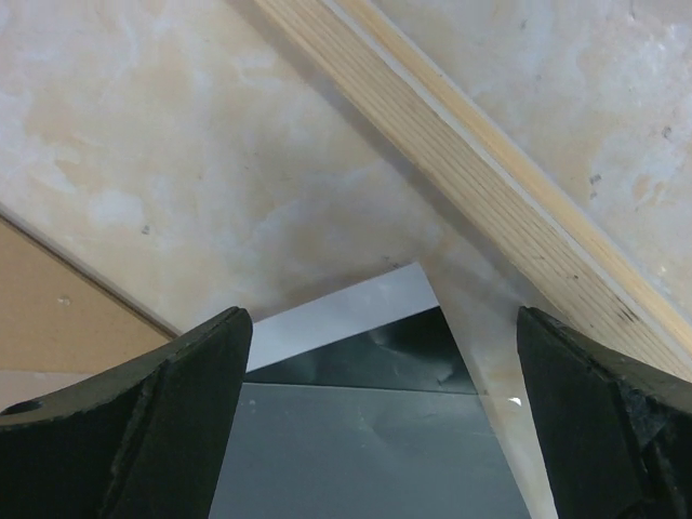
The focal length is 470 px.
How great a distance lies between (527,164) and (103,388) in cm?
12.2

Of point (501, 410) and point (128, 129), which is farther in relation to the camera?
point (128, 129)

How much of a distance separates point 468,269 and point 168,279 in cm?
11.5

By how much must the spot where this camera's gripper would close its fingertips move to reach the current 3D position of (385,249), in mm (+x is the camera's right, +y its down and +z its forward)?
(2, -23, 8)

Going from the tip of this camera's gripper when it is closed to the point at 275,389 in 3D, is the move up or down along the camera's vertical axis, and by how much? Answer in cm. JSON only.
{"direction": "down", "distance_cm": 3.0}

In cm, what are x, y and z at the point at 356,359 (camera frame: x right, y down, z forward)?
(0.4, 3.6, 16.7)

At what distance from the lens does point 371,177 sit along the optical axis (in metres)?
0.15

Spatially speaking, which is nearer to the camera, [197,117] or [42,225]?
[197,117]

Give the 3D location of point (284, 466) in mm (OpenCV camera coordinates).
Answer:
(-24, 82, 187)

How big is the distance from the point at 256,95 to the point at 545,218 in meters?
0.10

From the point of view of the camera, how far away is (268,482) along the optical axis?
19.1cm

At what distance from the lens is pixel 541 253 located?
0.14 metres

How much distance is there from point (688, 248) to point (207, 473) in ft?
0.48

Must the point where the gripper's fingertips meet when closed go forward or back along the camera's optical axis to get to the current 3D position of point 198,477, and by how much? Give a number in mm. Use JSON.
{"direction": "back", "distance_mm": 37}

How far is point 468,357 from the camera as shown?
0.16 m

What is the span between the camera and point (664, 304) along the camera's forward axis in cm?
13.3

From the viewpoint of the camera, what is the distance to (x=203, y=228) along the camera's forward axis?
0.581 ft

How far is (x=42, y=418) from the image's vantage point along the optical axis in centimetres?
6.7

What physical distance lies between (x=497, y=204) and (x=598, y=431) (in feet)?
0.24

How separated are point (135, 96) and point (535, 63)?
0.14m

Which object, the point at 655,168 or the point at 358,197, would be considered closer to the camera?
the point at 655,168

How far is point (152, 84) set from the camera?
0.561 ft

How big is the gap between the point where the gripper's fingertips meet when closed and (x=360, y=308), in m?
0.01

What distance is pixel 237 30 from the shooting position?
15.7 centimetres

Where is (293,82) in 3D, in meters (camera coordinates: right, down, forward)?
(-0.017, -0.058, 0.155)

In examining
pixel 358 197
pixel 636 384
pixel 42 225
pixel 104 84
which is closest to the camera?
pixel 636 384

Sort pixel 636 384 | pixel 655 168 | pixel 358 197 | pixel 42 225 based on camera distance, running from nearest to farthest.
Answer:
pixel 636 384 → pixel 655 168 → pixel 358 197 → pixel 42 225
